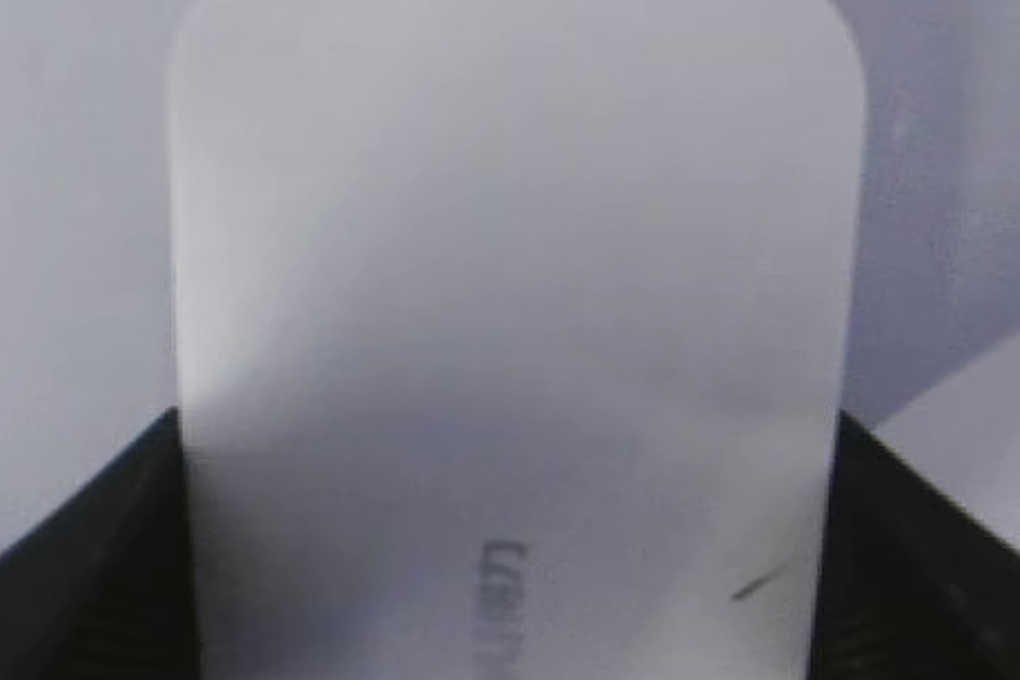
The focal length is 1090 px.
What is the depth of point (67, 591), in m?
0.080
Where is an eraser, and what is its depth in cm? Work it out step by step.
Position in the image: (508, 393)
Edge pixels: (179, 370), (842, 370)
Span in pixels = 842 - 179 = 663 px
True span ≈ 6.0 cm
Distance = focal length × true span / span in pixels = 1090 × 6.0 / 663 = 9.9 cm
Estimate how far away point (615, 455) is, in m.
0.102
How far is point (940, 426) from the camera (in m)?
0.131
